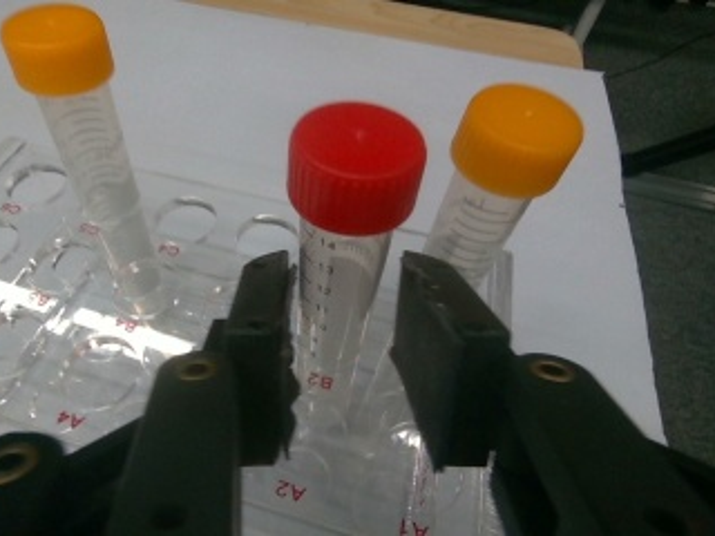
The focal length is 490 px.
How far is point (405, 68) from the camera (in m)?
0.313
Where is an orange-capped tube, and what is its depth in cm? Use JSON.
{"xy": [519, 137], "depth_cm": 8.1}
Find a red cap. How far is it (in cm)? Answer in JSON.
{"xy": [358, 144], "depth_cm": 6.2}
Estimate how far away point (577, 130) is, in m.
0.084
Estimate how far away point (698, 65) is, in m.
1.455
